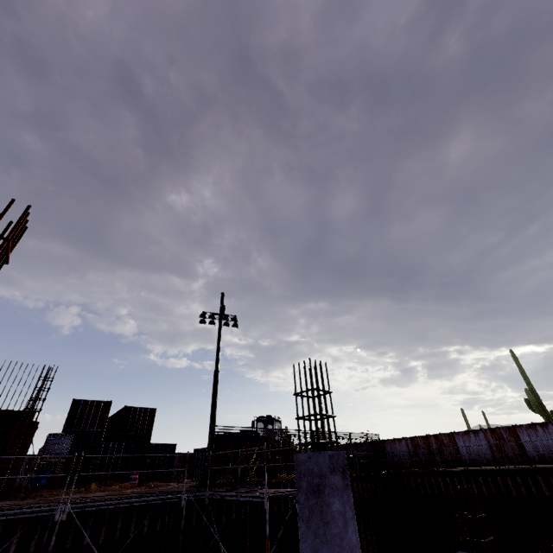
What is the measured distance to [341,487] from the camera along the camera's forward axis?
13.8 ft

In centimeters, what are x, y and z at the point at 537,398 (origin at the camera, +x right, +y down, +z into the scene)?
(2479, 1164, 2631)

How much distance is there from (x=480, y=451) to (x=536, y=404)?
1146cm

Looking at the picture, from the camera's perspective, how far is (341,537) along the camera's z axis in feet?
12.5

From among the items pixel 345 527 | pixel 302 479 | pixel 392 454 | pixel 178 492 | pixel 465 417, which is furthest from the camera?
pixel 465 417

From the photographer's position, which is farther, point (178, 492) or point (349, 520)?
point (178, 492)

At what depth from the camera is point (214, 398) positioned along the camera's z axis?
16.2 m

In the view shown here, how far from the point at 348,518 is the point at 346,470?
582 millimetres

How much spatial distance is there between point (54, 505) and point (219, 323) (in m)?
11.6

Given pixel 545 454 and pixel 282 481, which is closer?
pixel 282 481

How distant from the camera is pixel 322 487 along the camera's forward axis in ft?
13.2

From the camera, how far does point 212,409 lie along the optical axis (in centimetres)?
1588

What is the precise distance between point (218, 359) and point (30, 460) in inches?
710

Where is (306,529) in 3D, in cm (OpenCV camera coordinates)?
(43, 365, 400)

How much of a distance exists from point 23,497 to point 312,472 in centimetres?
1495

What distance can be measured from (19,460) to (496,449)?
27.7 m

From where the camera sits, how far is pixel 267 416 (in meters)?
23.2

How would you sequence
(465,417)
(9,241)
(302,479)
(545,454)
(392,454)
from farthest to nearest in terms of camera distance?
(465,417)
(392,454)
(545,454)
(302,479)
(9,241)

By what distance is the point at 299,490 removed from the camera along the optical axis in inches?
169

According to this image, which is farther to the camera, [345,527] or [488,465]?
[488,465]

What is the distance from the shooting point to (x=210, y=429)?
14672mm

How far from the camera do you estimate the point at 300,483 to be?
14.2 ft

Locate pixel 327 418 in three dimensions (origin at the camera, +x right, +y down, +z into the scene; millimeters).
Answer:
(886, 2450, 4766)
